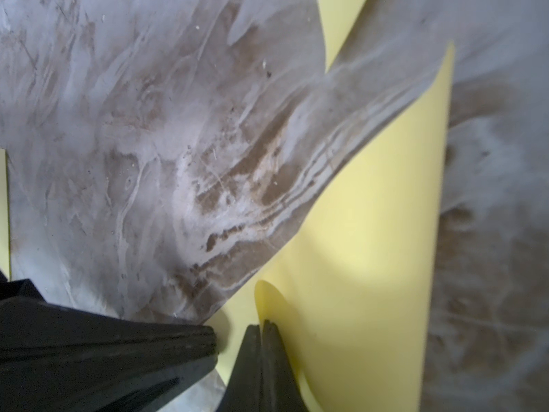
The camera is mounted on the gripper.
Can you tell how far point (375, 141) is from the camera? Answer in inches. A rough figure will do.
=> About 3 inches
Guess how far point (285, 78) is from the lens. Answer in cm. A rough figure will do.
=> About 9 centimeters
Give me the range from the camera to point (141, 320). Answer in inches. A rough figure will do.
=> About 5 inches
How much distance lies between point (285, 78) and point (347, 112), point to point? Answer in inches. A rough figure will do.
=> About 1 inch
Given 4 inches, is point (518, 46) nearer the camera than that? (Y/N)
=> Y
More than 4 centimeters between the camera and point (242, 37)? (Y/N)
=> Y
